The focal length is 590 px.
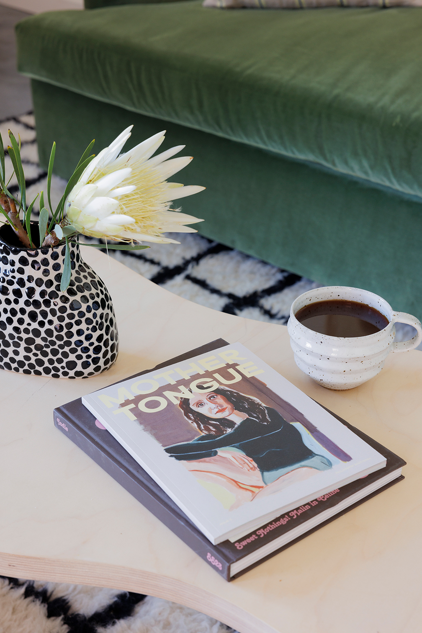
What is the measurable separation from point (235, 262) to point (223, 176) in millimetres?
206

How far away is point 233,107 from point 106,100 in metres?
0.38

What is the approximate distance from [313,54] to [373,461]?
900 mm

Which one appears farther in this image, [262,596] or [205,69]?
[205,69]

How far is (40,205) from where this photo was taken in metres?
0.51

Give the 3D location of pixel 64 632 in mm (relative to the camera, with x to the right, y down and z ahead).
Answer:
(-163, 352, 664)

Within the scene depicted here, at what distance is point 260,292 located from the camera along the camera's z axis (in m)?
1.29

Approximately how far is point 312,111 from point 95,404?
746 millimetres

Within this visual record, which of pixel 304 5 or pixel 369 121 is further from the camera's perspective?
pixel 304 5

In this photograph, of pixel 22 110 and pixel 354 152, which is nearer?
pixel 354 152

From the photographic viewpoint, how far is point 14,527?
1.44 feet

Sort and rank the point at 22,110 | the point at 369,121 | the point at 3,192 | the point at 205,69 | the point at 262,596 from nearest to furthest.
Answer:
the point at 262,596 < the point at 3,192 < the point at 369,121 < the point at 205,69 < the point at 22,110

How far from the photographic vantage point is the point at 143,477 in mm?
456

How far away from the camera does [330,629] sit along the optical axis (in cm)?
38

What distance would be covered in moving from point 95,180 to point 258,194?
820mm

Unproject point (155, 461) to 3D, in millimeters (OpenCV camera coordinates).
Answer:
(-43, 112, 459)

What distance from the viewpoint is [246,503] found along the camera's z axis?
0.43 meters

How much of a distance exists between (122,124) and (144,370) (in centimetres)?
101

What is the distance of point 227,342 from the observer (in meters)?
0.63

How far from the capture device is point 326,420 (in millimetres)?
516

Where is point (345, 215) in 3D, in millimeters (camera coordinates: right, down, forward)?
(263, -198, 1159)

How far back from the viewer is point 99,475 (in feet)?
1.58

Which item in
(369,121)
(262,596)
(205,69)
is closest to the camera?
(262,596)
